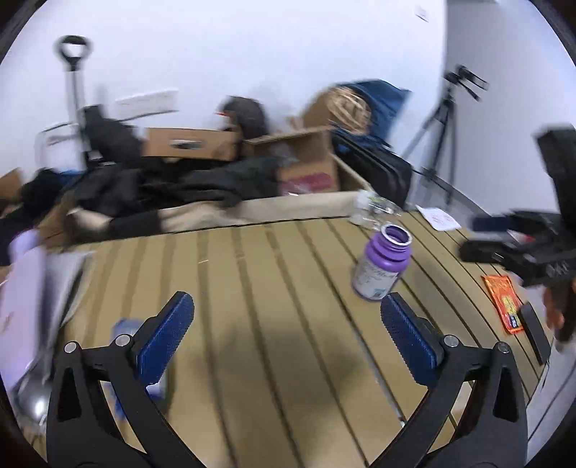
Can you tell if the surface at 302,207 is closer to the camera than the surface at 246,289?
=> No
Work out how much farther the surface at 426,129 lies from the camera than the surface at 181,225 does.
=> I'd say 426 mm.
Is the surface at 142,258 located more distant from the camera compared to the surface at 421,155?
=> No
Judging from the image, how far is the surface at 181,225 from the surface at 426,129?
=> Approximately 1071 mm.
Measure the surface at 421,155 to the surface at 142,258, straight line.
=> ~1368 mm
